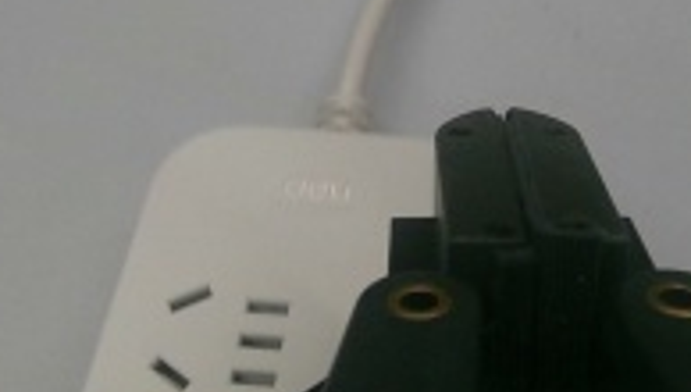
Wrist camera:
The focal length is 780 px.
Query: Is the separation between the spot at pixel [518, 372] and the camera under 5.1 centimetres? (yes/no)
Result: no
Query: Is the separation between the spot at pixel [639, 133] and the camera under 9 centimetres? (yes/no)
Result: no
Query: Is the separation between the spot at pixel [133, 315] and the camera under 20 centimetres? (yes/no)
Result: yes
Query: Is the separation between the spot at pixel [69, 158] and the camera under 9.3 centimetres? (yes/no)
Result: no
Query: Is the separation between the spot at pixel [361, 351] and the camera under 8.9 centimetres? (yes/no)
Result: yes
Query: Is the separation between the spot at pixel [596, 283] and the camera under 3.1 centimetres? (yes/no)
Result: no
